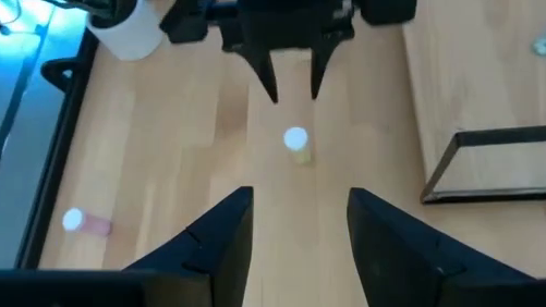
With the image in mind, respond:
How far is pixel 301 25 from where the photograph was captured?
0.224 metres

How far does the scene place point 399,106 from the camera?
0.451 m

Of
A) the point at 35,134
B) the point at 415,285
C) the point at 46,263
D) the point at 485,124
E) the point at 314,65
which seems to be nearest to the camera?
the point at 415,285

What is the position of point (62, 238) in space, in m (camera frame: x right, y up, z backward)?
(-0.291, -0.119, -0.485)

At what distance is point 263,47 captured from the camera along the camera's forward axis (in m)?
0.245

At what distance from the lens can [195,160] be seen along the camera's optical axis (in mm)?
487

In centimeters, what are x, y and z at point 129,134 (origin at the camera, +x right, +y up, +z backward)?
(-21.8, 2.9, -53.0)

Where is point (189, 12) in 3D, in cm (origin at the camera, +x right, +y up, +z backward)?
(-6.4, 10.8, -26.5)

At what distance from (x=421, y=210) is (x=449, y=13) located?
0.248m

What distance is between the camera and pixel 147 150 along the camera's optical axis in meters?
0.511

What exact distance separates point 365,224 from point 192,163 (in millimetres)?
418

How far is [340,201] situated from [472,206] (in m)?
0.142

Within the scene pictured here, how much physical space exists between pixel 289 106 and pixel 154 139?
20.4 centimetres

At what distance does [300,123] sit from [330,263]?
0.600 ft

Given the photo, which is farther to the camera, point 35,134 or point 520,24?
point 35,134

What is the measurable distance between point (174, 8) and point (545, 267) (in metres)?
0.420

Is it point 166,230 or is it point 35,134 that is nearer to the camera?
point 166,230

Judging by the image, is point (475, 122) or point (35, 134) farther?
point (35, 134)

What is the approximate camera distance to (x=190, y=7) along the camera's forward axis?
26.6 centimetres

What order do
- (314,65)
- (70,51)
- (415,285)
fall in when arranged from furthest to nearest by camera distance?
(70,51) → (314,65) → (415,285)

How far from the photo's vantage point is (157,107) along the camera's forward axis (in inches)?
21.24

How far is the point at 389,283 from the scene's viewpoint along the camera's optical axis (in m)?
0.078

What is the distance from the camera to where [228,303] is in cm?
7.4
